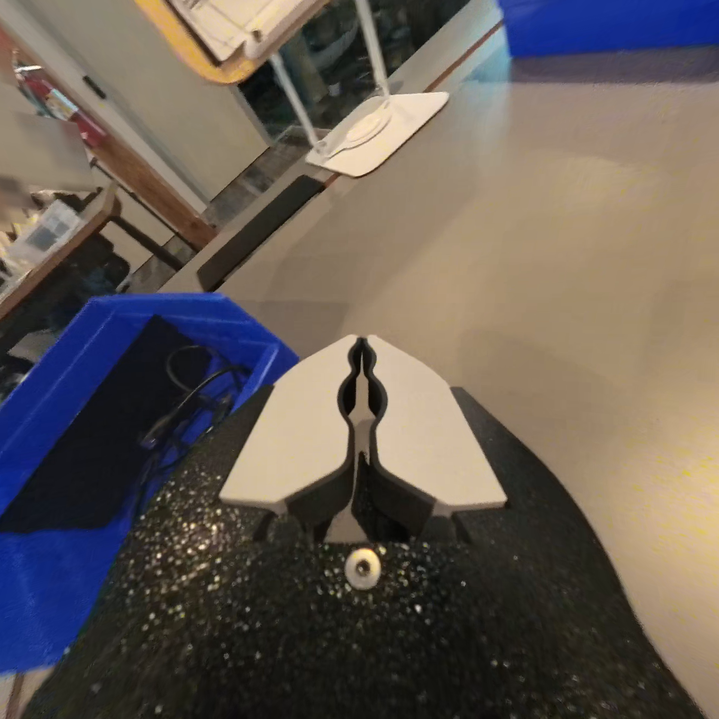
depth from camera for the grey table at 545,272
Reply in plain English.
Answer:
It's 214 mm away.
For this image, determine the depth of the spot at 45,517. Reply in plain English.
Answer:
Roughly 239 mm from the viewpoint.
Quick one: depth of the black strip at 257,233? Reply in plain English.
Answer:
About 490 mm from the camera.
Not the pixel distance, the real one: how far is the spot at 223,180 from the spot at 90,266? Reply in plain English.
Answer:
I get 2455 mm.
The spot at 90,266 closer than the spot at 467,38? True or false?
Answer:
false
Estimate the depth separation of the spot at 348,363 relative to the spot at 199,564. Reply in plain English.
Answer:
54 mm.
